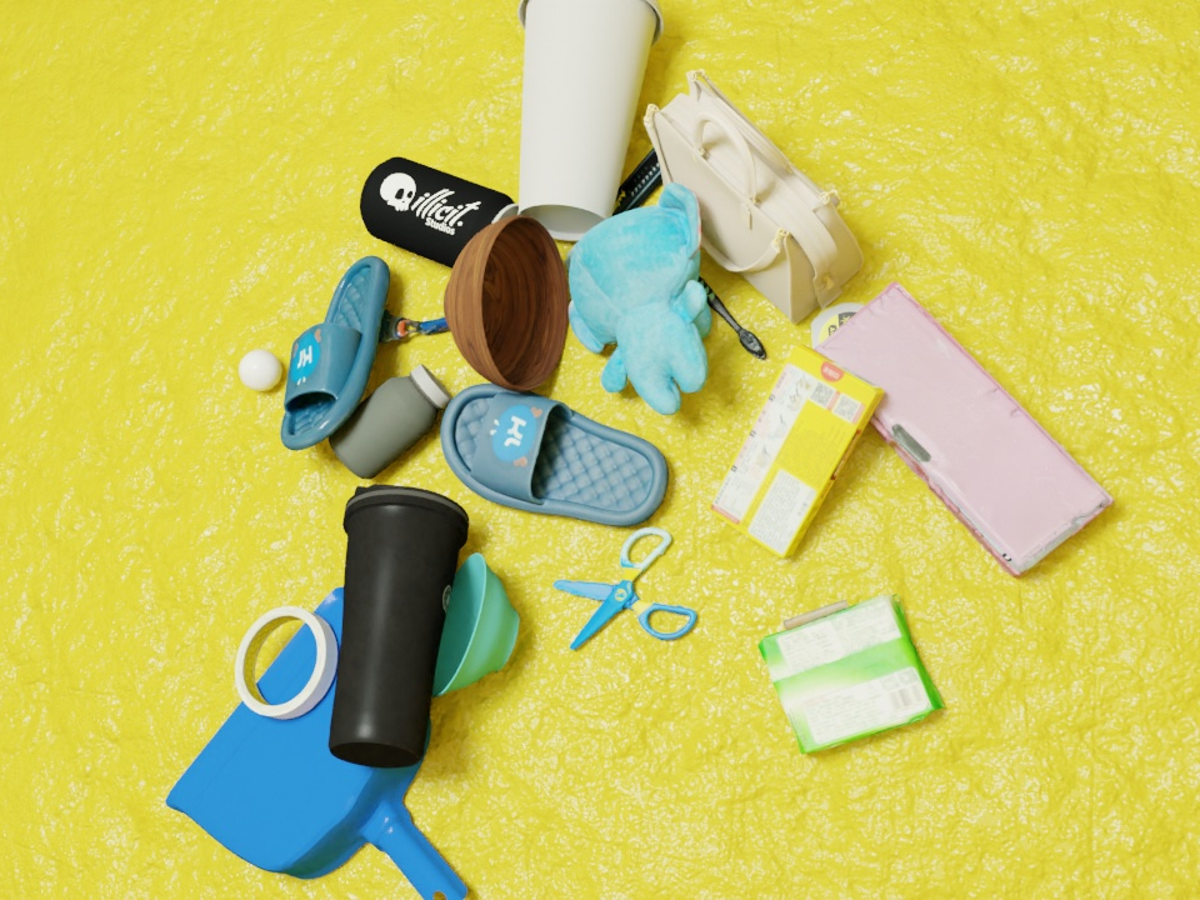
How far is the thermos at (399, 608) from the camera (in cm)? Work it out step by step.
Edge pixels: (411, 486), (356, 763)
Actual size across the line of sight ≈ 22.8 cm
Apparent size = √((411 - 356)² + (763 - 486)²) = 282 px
Focal length ≈ 1150 px
Distance = focal length × actual size / apparent size = 1150 × 22.8 / 282 = 93.0 cm
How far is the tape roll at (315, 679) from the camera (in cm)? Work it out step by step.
Edge pixels: (285, 605), (285, 720)
Actual size across the line of sight ≈ 9.7 cm
Apparent size = 720 - 605 = 115 px
Distance = focal length × actual size / apparent size = 1150 × 9.7 / 115 = 97.0 cm
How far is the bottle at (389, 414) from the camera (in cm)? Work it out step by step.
Edge pixels: (434, 377), (346, 467)
Actual size across the line of sight ≈ 11.3 cm
Apparent size = √((434 - 346)² + (467 - 377)²) = 126 px
Distance = focal length × actual size / apparent size = 1150 × 11.3 / 126 = 103.1 cm
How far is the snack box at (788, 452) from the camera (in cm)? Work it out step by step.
Edge pixels: (841, 367), (747, 533)
Actual size across the line of sight ≈ 14.8 cm
Apparent size = √((841 - 747)² + (533 - 367)²) = 191 px
Distance = focal length × actual size / apparent size = 1150 × 14.8 / 191 = 89.1 cm
